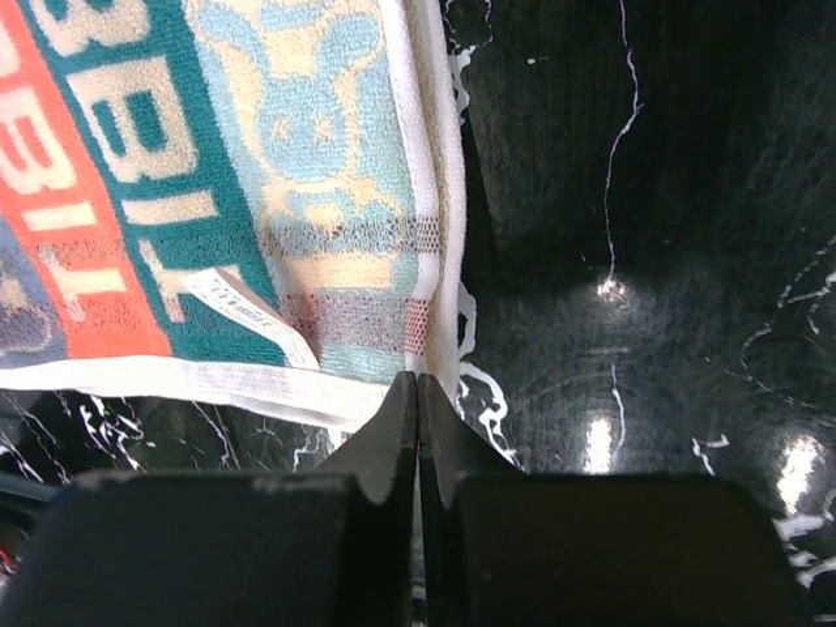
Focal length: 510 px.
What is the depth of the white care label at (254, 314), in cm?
18.5
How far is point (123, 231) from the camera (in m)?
0.19
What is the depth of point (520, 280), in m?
0.16
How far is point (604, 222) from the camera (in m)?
0.14
